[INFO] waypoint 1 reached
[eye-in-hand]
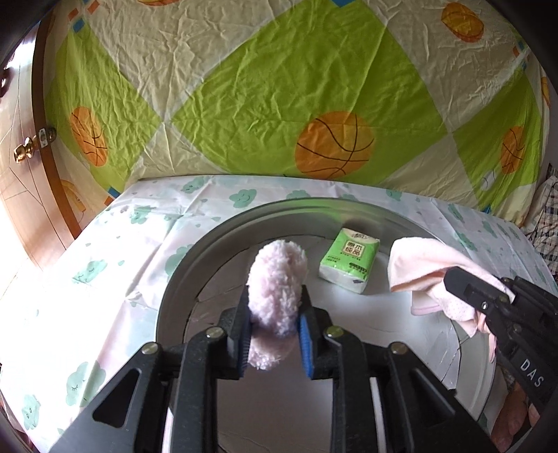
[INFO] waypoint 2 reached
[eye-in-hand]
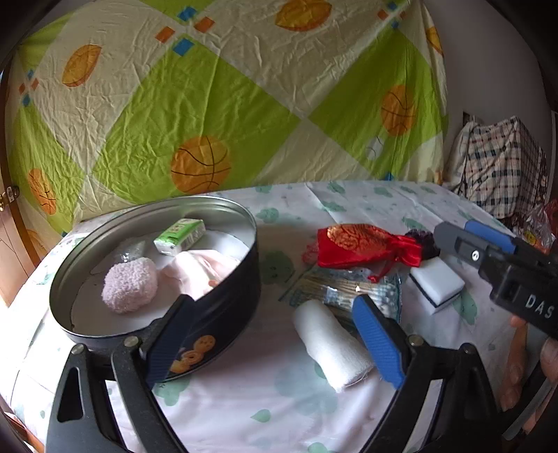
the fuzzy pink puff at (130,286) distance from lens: 18.7 centimetres
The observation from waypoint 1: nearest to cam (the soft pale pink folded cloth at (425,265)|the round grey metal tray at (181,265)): The soft pale pink folded cloth
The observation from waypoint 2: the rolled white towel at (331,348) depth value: 13.5 centimetres
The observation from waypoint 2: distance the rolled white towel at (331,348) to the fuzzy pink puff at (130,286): 20.3 centimetres
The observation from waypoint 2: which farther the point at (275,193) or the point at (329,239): The point at (275,193)
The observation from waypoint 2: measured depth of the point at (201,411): 11.4 centimetres
